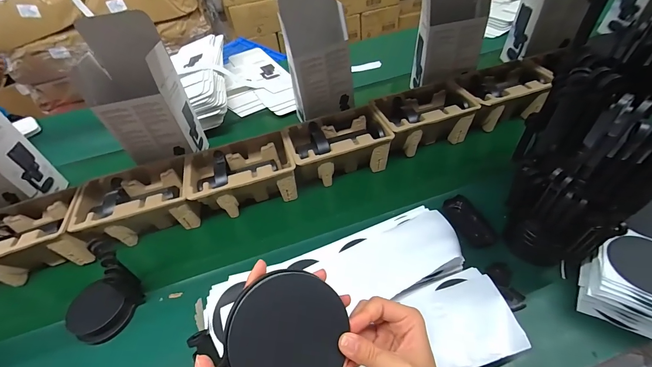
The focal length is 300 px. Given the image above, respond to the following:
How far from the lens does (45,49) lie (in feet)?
5.070

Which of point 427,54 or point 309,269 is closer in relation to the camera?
point 309,269

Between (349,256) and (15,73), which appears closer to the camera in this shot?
(349,256)

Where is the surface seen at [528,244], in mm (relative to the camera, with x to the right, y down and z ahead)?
(358, 108, 534)

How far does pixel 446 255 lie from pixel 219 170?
18.25 inches

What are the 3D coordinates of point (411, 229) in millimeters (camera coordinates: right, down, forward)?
(144, 78, 508)

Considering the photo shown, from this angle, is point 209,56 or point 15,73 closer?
point 209,56

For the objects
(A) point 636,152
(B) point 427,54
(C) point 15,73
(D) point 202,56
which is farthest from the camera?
(C) point 15,73

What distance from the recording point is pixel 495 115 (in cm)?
73.6

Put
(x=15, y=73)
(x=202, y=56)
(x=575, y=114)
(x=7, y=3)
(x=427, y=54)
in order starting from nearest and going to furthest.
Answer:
(x=575, y=114) < (x=427, y=54) < (x=202, y=56) < (x=7, y=3) < (x=15, y=73)

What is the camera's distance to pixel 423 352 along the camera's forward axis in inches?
10.13

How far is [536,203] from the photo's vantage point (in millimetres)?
431

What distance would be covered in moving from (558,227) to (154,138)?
31.49 inches

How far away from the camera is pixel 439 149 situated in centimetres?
77.4

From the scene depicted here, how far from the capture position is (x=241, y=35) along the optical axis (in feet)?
5.502

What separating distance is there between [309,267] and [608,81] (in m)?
0.436

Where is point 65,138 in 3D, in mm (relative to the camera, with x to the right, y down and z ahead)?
(-895, -156, 1006)

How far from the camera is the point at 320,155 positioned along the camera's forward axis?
626mm

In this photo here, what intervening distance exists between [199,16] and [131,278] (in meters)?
1.614

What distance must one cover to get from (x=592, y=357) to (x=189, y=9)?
2.000m

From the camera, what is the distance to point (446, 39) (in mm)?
759

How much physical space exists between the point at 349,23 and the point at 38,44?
170.4 cm

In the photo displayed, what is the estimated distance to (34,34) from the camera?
4.907ft
